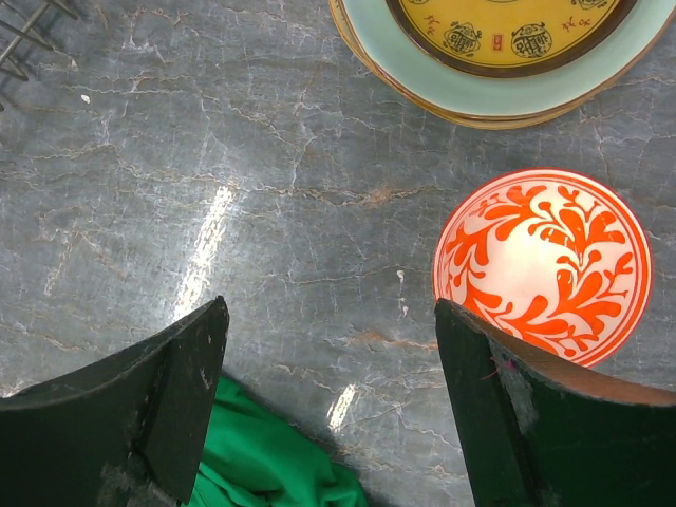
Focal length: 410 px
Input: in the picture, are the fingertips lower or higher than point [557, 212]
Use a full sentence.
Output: In the picture, the fingertips appear lower than point [557, 212].
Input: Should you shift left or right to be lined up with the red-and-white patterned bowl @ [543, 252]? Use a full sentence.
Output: Measured against the claw, the red-and-white patterned bowl @ [543, 252] lies right.
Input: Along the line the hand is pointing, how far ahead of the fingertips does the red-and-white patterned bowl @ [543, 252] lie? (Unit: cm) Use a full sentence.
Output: For the fingertips to be even with the red-and-white patterned bowl @ [543, 252], the arm must advance 8.9 centimeters.
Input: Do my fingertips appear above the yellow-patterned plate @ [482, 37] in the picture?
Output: No.
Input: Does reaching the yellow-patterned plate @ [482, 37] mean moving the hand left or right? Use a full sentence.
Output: To bring the tool in line with the yellow-patterned plate @ [482, 37], nudge it right.
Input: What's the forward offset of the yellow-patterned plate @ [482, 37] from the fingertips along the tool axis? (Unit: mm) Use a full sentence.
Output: Projected onto the approach axis, the distance from the fingertips to the yellow-patterned plate @ [482, 37] comes to 178 millimeters.
